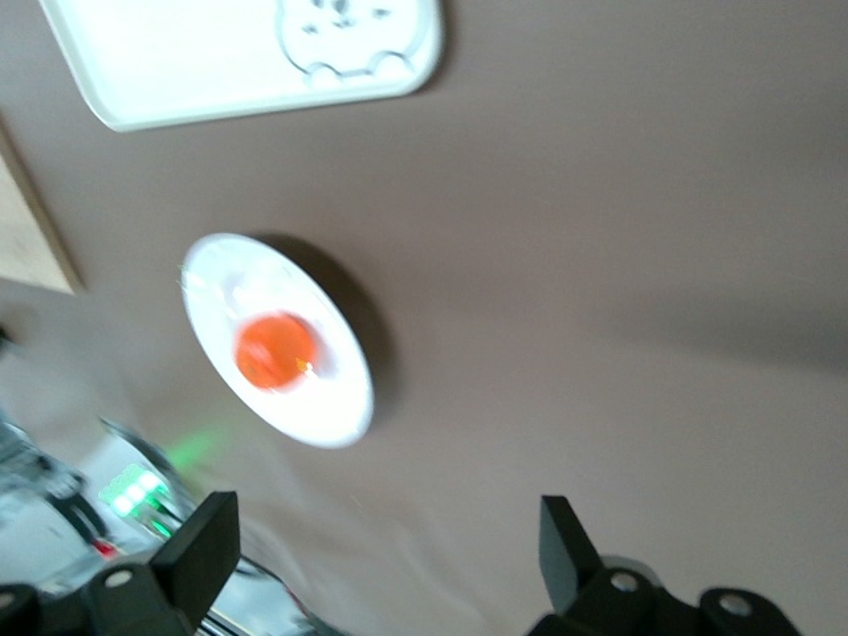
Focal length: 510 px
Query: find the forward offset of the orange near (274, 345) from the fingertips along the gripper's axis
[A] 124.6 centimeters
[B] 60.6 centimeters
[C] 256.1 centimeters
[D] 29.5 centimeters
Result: [D]
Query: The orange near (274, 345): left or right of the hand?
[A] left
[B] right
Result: [A]
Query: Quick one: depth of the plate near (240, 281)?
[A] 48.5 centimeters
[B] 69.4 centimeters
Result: [A]
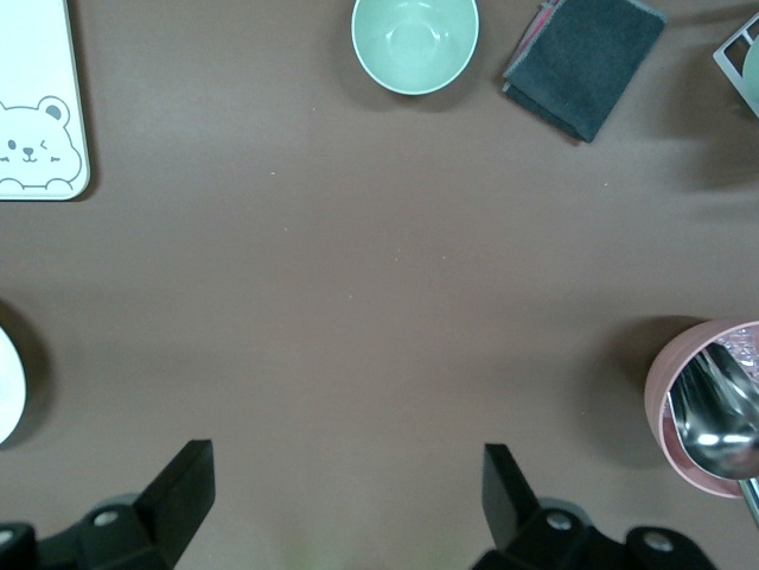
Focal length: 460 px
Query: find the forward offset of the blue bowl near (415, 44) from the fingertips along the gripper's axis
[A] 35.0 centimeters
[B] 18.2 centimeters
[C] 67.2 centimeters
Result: [A]
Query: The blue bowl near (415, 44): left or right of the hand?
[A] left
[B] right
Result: [B]
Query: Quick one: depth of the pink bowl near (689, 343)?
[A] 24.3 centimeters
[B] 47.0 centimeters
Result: [B]
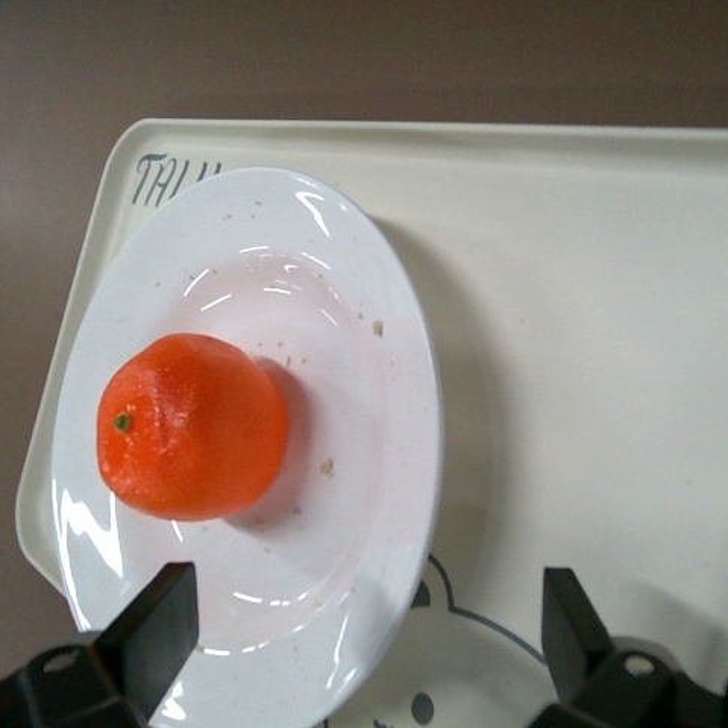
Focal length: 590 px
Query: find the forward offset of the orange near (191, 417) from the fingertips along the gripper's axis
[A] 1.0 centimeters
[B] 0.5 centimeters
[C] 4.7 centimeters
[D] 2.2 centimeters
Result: [C]
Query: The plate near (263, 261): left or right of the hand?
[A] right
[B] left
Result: [B]
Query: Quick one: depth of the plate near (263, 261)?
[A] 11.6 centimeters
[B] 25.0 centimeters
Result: [B]
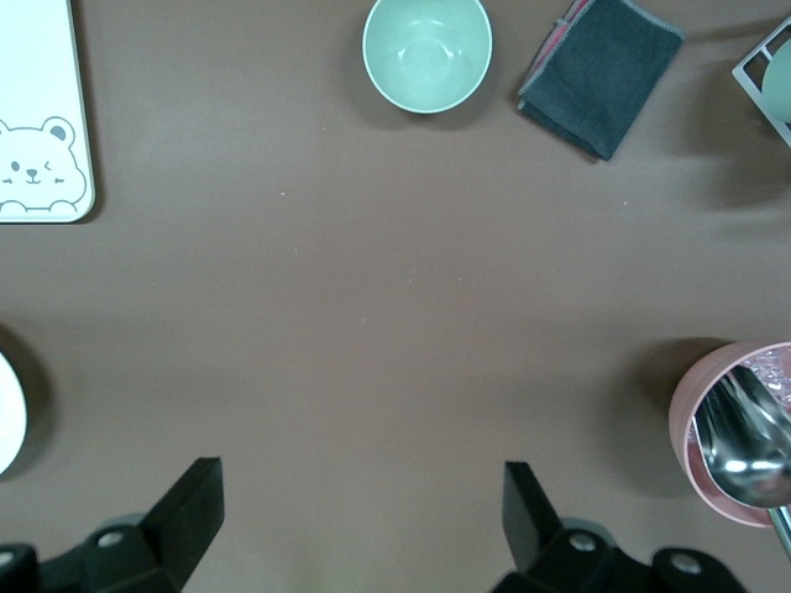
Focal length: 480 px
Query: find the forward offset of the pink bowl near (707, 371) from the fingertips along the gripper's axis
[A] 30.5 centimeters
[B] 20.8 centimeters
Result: [A]
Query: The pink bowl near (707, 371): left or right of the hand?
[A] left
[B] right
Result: [B]
